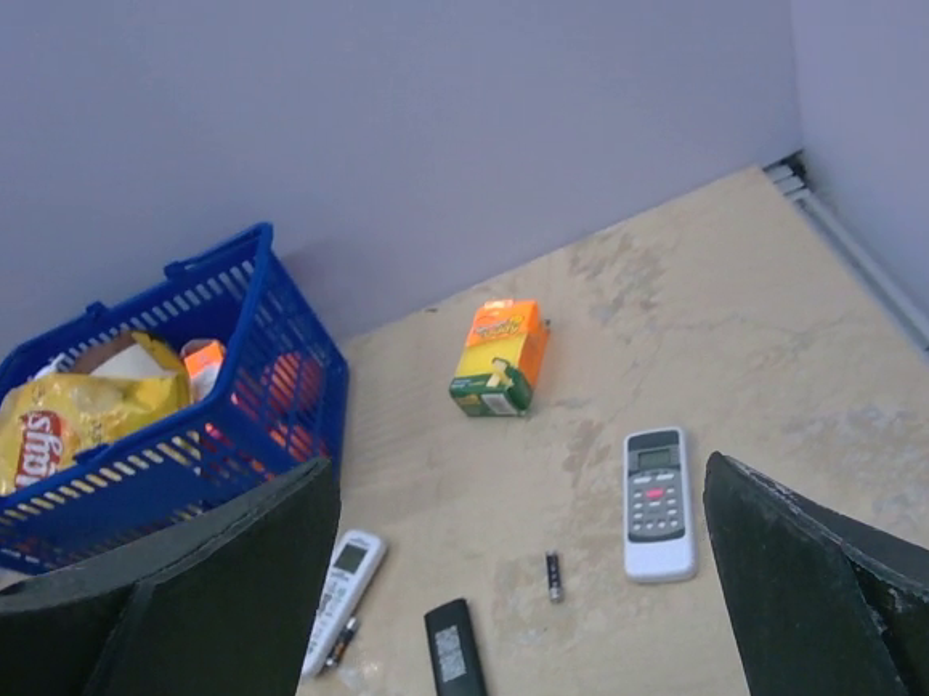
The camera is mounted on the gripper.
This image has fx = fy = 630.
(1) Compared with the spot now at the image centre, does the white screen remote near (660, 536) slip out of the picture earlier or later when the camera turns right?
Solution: later
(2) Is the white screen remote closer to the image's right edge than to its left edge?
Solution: yes
